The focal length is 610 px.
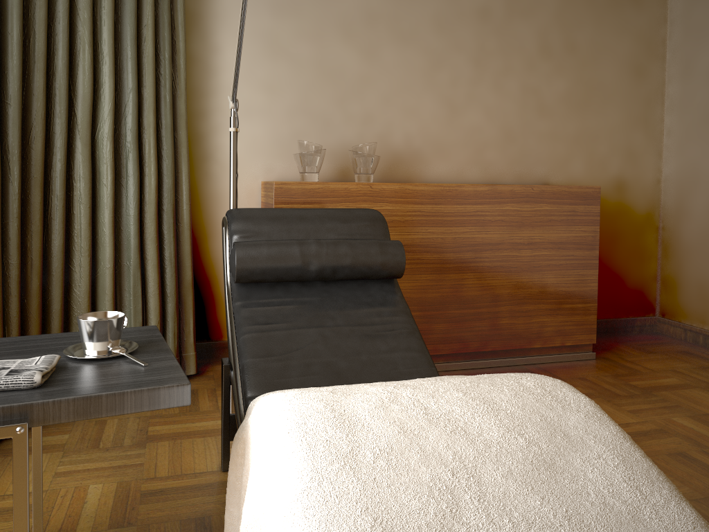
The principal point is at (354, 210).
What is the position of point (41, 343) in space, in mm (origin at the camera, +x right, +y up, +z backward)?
(-707, -300, -1381)

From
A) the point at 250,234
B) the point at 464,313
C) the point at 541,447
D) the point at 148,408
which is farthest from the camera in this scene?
the point at 464,313

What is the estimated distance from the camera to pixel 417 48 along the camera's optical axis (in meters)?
3.28

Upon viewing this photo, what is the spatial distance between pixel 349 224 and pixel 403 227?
0.72m

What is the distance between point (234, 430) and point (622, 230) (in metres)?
2.75

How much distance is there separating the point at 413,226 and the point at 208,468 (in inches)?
54.9

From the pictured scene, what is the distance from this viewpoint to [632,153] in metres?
3.69

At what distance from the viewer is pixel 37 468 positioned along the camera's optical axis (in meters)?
1.48

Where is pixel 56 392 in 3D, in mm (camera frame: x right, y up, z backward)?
(-520, -316, -1067)

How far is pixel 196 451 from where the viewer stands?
2.02 meters

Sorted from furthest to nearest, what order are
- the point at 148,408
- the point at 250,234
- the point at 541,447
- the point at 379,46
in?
the point at 379,46
the point at 250,234
the point at 148,408
the point at 541,447

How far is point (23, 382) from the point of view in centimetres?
107

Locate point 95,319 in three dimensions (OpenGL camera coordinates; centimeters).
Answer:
(-57, -24, -135)

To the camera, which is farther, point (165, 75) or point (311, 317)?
point (165, 75)

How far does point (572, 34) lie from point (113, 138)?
2591 mm

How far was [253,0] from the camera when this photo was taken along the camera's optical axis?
3023 millimetres

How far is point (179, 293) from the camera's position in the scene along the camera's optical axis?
2.74 meters

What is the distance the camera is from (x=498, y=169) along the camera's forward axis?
11.3 ft

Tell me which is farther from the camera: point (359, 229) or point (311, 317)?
point (359, 229)

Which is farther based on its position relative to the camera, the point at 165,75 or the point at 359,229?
the point at 165,75

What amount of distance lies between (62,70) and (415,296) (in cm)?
175

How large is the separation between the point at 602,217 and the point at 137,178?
8.64 feet

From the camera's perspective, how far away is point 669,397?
2607 mm
